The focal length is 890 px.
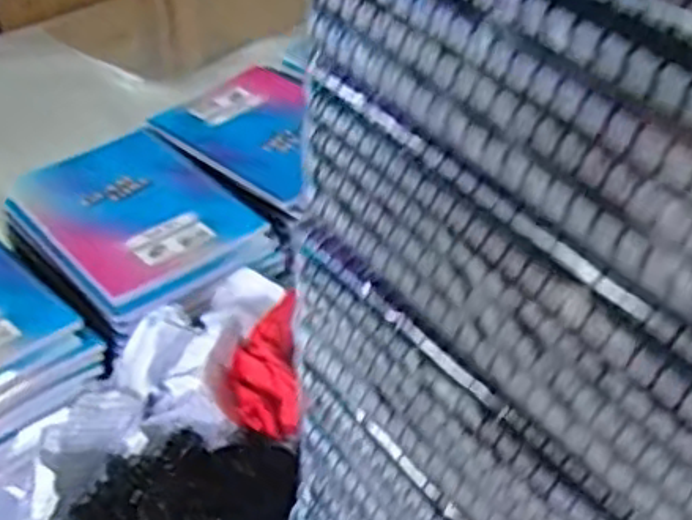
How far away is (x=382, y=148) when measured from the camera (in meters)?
0.23

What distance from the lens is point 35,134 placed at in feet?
3.53

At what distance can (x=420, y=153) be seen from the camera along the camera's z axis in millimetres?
213

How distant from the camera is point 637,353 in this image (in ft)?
0.56

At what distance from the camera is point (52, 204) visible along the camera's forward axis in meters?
0.76

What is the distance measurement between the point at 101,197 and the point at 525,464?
0.61m

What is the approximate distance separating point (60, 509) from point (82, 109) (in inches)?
25.33

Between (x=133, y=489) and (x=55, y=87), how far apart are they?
0.66 m

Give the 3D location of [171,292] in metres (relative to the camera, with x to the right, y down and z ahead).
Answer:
(-0.136, 0.026, 0.688)

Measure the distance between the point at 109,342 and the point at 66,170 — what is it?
0.624 ft

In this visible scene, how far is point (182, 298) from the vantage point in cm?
68.8

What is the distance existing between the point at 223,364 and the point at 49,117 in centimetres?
59.1

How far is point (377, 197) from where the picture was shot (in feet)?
0.77

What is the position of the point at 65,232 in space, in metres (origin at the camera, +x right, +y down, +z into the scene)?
(-0.243, -0.023, 0.765)

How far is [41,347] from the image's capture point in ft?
2.07

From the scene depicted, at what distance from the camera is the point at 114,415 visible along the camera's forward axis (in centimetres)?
60.6

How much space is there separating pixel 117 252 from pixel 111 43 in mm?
636

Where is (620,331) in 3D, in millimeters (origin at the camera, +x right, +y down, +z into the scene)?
(53, 14, 173)
